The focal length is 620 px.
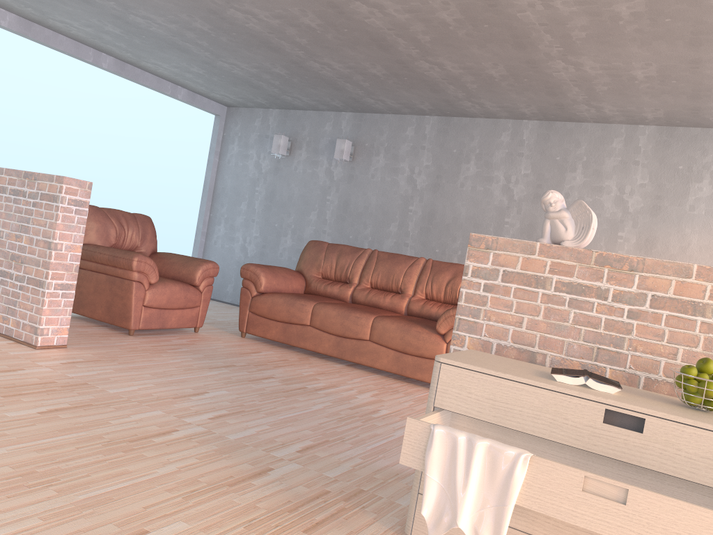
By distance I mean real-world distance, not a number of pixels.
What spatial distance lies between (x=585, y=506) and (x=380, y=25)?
3.53 metres

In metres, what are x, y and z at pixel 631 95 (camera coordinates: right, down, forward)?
(2.14, -1.34, 4.81)

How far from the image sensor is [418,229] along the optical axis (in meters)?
6.54

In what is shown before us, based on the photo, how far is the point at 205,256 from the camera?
797cm

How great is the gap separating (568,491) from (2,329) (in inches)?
143

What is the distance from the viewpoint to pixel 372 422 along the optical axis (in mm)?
3388

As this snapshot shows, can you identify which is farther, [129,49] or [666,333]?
[129,49]

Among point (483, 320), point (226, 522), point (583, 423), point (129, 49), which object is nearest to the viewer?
point (583, 423)

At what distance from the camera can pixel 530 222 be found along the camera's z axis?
236 inches

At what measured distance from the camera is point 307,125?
7.32 metres

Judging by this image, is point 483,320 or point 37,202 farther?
point 37,202

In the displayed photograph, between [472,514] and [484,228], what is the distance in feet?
15.5

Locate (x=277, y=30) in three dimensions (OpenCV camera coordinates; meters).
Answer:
(-0.60, -1.81, 4.70)

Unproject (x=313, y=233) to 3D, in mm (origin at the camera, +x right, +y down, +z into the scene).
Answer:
(-498, -393, 7183)

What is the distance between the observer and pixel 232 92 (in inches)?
278

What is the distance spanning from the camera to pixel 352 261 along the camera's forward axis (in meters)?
5.75

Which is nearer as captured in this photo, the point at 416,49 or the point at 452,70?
the point at 416,49

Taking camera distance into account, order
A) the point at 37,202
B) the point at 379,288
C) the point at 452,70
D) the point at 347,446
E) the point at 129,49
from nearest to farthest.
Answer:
the point at 347,446
the point at 37,202
the point at 452,70
the point at 379,288
the point at 129,49

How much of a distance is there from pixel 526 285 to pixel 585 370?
451mm

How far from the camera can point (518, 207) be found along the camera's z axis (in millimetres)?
6046

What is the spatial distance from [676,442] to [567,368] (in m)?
0.60

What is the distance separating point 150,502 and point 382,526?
0.77m

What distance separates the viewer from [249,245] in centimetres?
763
